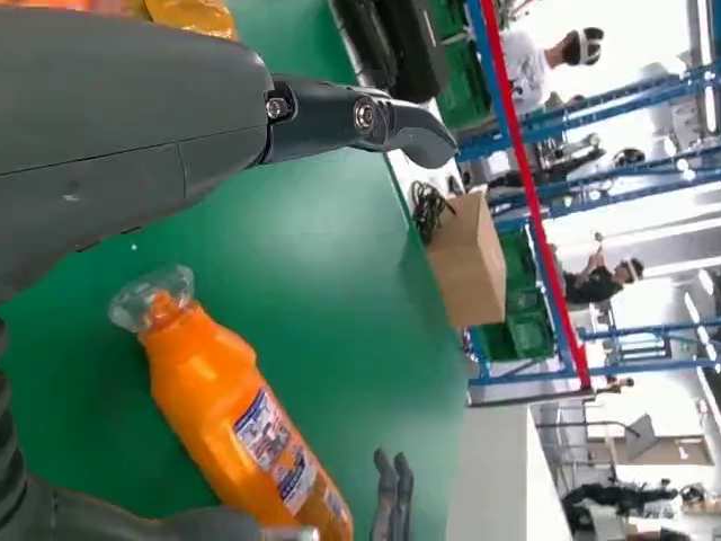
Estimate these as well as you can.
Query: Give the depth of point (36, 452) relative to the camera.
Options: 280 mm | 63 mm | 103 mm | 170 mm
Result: 280 mm
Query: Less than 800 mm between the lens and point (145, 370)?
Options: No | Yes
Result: Yes
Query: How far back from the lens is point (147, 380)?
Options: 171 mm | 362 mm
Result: 362 mm
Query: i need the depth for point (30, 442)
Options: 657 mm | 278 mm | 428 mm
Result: 278 mm
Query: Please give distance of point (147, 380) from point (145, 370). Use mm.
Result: 8 mm
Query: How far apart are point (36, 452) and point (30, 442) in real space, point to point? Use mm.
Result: 7 mm
